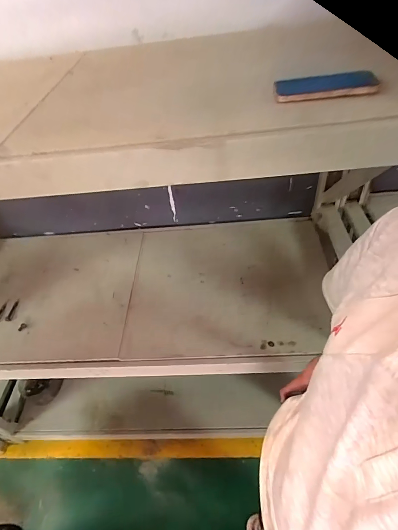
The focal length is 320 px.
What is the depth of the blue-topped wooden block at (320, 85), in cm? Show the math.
Endpoints: (274, 92), (379, 81)
Real size: about 16.0 cm
Apparent size = sqrt((379 - 274)^2 + (92 - 81)^2) = 106 px
Distance from the camera = focal length * real size / apparent size = 320 * 16.0 / 106 = 48.3 cm
